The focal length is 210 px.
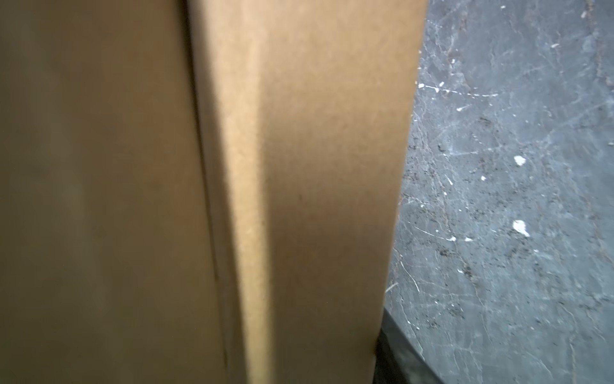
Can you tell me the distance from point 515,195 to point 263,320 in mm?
227

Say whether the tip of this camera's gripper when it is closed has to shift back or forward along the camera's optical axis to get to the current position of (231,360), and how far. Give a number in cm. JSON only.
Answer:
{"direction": "back", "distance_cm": 3.1}

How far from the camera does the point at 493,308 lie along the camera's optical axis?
0.191 meters

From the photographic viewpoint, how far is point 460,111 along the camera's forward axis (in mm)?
212

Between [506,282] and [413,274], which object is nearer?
[506,282]

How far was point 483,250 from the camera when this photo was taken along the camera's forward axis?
197mm

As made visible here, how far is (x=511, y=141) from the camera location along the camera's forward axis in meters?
0.184

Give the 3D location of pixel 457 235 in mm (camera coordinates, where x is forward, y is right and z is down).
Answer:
(211, 148, 49)

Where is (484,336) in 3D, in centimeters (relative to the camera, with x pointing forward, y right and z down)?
(19.5, 16.1, 13.1)

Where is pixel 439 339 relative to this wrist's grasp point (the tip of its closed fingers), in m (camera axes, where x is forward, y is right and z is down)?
(0.127, 0.138, 0.100)

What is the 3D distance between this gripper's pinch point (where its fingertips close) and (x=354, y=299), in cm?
4.0

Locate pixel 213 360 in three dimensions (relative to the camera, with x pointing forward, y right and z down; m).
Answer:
(0.061, -0.026, 0.047)

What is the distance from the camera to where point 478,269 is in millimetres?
199

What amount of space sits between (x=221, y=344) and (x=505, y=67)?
272 mm

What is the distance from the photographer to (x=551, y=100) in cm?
16.8

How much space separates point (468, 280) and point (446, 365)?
0.284ft

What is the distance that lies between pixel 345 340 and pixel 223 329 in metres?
0.036

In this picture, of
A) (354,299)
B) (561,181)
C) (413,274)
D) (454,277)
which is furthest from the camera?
(413,274)

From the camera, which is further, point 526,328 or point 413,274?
point 413,274

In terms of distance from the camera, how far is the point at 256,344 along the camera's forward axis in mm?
62

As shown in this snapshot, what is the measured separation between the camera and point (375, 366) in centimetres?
6.0

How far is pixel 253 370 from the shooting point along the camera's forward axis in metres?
0.064

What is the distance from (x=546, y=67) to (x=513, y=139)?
5.4cm

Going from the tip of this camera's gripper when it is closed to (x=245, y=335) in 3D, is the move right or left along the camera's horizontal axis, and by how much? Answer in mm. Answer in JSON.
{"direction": "left", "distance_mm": 17}

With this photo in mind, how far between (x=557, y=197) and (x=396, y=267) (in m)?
0.150

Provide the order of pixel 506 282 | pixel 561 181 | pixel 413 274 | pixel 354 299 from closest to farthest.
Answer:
pixel 354 299 < pixel 561 181 < pixel 506 282 < pixel 413 274

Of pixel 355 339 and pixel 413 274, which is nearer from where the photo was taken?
pixel 355 339
